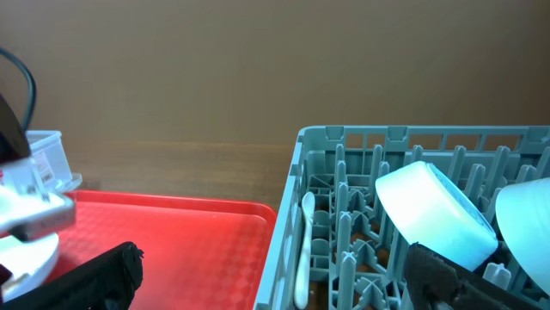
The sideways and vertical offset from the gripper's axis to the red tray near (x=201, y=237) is 3.9 in left and 7.6 in down.
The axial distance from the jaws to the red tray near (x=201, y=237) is 9.1 in.
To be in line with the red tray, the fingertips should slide 3.9 in left.
